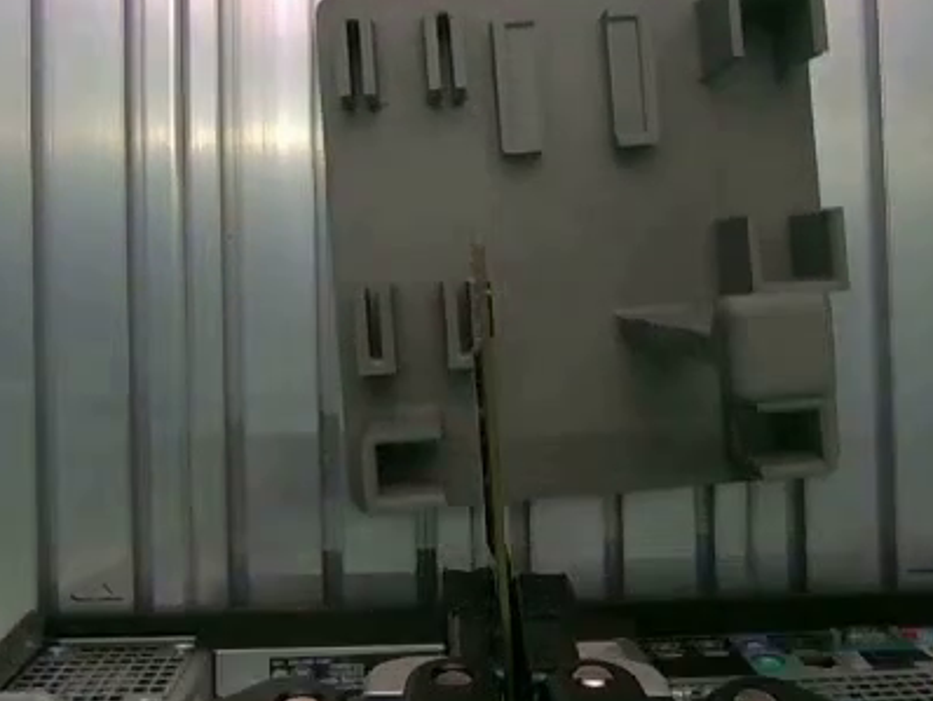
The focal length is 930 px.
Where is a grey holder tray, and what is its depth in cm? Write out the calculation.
Pixel: (605, 127)
Opposite edges: (331, 254), (841, 218)
Size in pixels = √((841 - 331)² + (254 - 218)²) = 511 px
Real size ≈ 20.1 cm
Distance = focal length · real size / size in pixels = 930 · 20.1 / 511 = 36.6 cm
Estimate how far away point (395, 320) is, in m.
0.39
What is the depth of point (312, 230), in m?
0.39
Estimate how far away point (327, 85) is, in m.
0.39
